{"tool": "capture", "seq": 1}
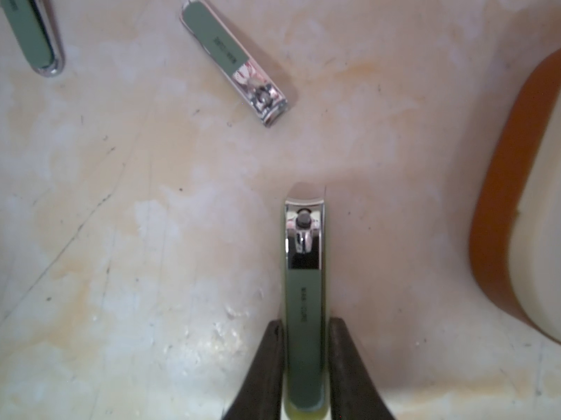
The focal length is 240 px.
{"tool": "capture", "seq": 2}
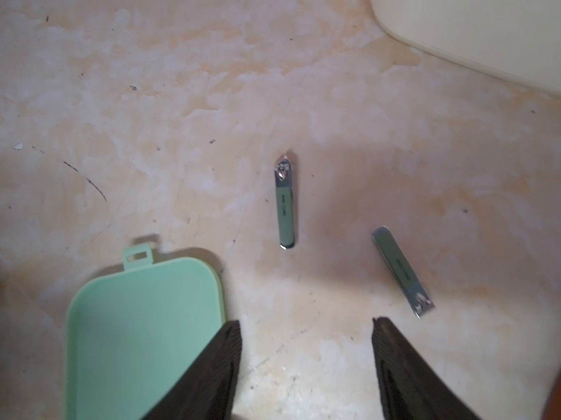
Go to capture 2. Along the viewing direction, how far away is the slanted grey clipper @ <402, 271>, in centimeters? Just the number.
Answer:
15.2
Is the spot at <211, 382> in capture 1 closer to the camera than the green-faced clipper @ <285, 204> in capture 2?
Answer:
yes
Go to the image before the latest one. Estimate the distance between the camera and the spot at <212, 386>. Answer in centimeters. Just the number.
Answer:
10.7
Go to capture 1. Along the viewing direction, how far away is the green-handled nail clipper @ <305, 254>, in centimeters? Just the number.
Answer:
9.1
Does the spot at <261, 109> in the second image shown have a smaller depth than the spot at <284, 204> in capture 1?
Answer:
no
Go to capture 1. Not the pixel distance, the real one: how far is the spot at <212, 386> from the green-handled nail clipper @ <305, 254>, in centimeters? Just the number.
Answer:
6.9
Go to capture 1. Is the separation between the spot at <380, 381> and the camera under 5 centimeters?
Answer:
no
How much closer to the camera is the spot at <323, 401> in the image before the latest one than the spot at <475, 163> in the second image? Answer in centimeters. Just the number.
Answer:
6.0
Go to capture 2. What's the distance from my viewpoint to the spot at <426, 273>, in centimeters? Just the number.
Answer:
15.2
